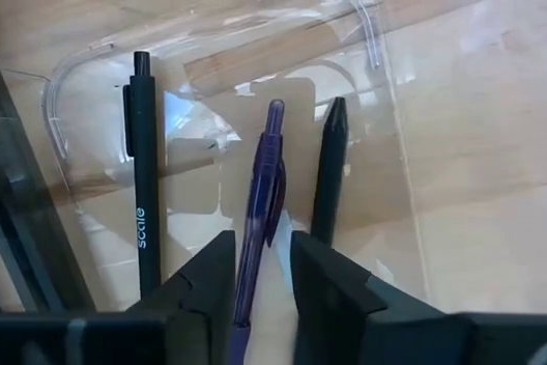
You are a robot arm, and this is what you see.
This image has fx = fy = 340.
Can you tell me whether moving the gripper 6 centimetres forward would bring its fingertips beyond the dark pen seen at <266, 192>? yes
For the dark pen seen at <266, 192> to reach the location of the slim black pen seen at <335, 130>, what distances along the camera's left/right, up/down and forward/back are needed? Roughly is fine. 3 centimetres to the right, 3 centimetres up, 0 centimetres back
